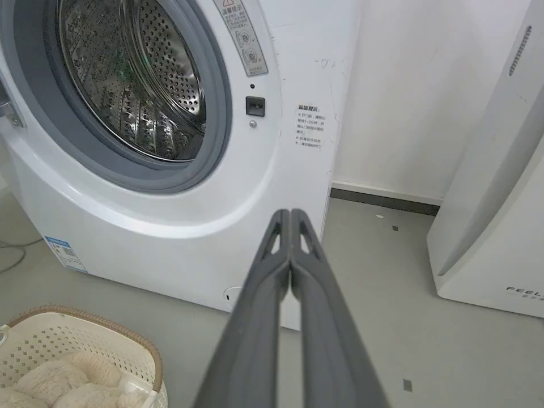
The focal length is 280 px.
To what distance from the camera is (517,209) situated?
44.9cm

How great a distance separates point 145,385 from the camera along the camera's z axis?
513 mm

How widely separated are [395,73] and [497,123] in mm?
303

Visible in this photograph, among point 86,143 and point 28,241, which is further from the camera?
point 28,241

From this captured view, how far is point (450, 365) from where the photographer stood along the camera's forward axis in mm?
549

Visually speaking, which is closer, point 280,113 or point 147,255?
point 280,113

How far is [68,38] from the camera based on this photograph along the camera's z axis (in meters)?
0.446

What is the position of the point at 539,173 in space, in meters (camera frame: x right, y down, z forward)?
(0.416, -0.047, 0.403)

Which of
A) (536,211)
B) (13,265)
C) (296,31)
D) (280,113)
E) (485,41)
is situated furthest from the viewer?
(13,265)

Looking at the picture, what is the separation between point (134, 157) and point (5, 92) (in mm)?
203

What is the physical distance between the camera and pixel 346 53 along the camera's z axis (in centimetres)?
25.2

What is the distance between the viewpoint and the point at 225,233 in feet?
1.469

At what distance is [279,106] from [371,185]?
67.9 cm

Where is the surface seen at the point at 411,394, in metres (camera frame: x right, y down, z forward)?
(0.266, 0.364, 0.511)

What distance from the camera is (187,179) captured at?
0.424 m

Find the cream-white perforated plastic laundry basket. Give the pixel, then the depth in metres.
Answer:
[94, 323], 0.472 metres

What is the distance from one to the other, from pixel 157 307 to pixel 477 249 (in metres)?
0.700

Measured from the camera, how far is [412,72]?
691 mm

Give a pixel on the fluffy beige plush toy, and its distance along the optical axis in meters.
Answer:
(54, 379), 0.432 meters
